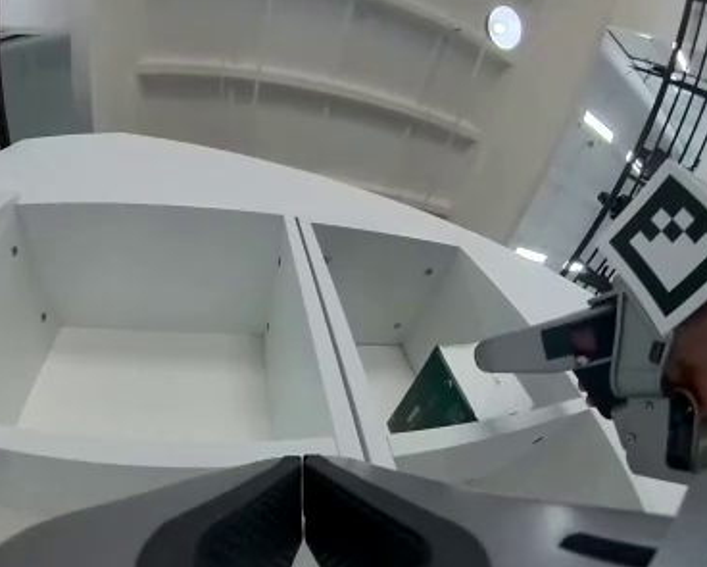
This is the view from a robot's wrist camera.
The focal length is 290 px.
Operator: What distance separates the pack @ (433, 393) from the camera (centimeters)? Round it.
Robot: 27
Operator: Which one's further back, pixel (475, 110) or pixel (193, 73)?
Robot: pixel (475, 110)
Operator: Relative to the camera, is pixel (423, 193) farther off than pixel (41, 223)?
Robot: Yes.
